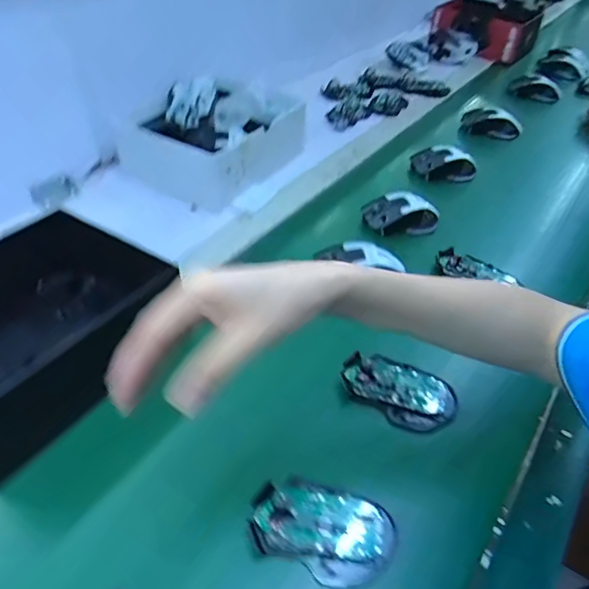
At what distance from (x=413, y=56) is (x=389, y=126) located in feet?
1.137

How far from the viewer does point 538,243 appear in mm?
837

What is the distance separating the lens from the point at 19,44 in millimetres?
701

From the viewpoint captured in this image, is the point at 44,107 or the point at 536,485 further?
the point at 44,107

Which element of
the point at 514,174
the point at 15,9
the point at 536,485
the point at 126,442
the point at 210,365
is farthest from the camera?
the point at 514,174

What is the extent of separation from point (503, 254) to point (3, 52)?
827mm

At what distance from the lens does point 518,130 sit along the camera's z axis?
3.003ft

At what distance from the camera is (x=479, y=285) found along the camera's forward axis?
0.372 meters

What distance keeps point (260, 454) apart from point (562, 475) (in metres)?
0.281

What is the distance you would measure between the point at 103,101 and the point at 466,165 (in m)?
0.563

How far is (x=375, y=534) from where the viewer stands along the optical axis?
0.375 m

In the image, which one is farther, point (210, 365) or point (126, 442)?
point (126, 442)

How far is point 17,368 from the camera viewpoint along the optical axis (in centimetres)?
47.3

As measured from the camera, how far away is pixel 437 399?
0.472 metres

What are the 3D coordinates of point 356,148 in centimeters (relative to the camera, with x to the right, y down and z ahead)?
(11.2, -26.2, 88.7)

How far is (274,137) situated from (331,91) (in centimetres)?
34.0

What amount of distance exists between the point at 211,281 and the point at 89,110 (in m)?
0.581

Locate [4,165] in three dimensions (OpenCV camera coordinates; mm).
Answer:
(-441, -195, 779)

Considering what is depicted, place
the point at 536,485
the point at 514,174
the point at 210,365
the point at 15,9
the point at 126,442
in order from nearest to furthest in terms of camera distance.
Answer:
the point at 210,365
the point at 536,485
the point at 126,442
the point at 15,9
the point at 514,174

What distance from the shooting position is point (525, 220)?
2.698 ft

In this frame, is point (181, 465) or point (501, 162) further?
point (501, 162)

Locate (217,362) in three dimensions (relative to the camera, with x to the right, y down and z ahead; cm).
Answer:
(-4.5, 4.0, 29.0)

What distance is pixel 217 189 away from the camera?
72.0 centimetres
